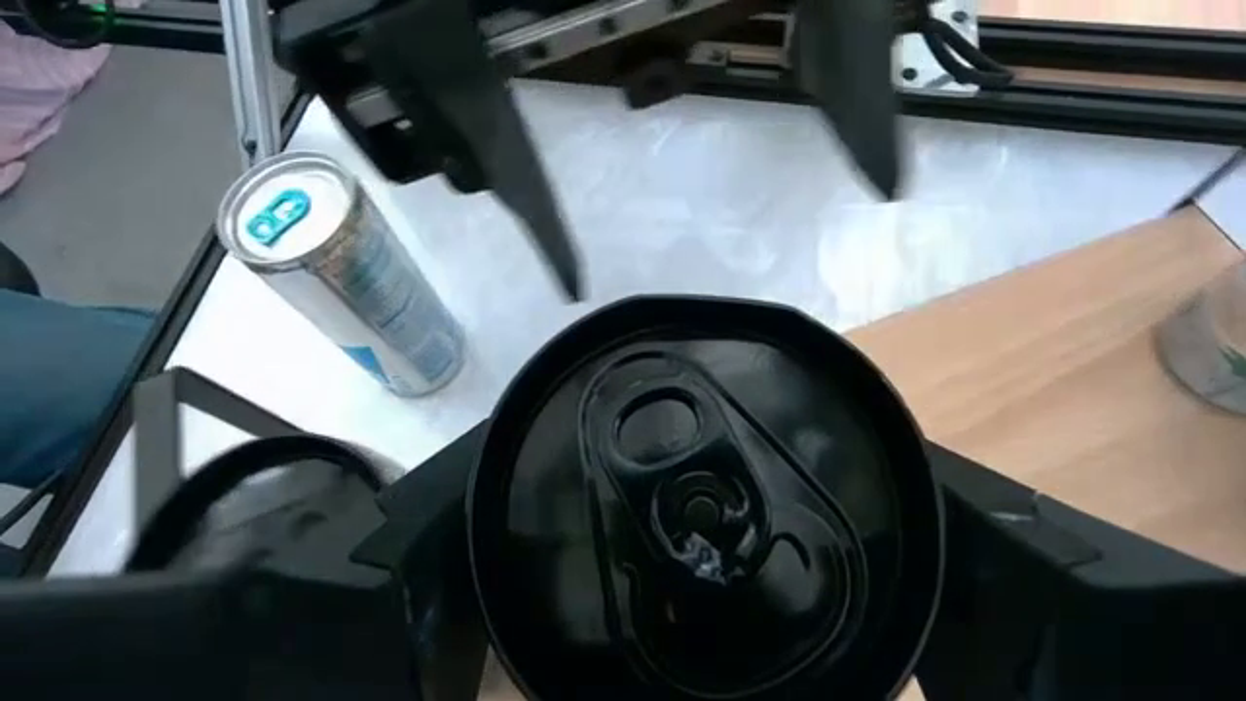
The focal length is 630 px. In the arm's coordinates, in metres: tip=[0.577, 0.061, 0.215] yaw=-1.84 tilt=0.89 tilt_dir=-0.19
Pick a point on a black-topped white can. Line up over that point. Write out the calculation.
Black-topped white can: pixel (692, 495)
Going straight down, the gripper lands at: (675, 457)
Error right in the picture ≈ 0.001 m
Error up in the picture ≈ -0.015 m
Picture right, in the arm's axes = (cos(yaw), sin(yaw)) = (cos(-1.84), sin(-1.84)) = (-0.266, -0.964)
Picture up, in the arm's axes = (-sin(yaw), cos(yaw)) = (0.964, -0.266)
Move = error right × picture right + error up × picture up = 0.001 × (-0.266, -0.964) + (-0.015) × (0.964, -0.266) = (-0.015, 0.003) m
Target = tip + move = (0.577, 0.061) + (-0.015, 0.003) = (0.562, 0.064) m
Distance to move = √((-0.015)² + 0.003²) = 0.015 m
Lined up before the move (within 0.02 m)? 0.015 < 0.02, so yes
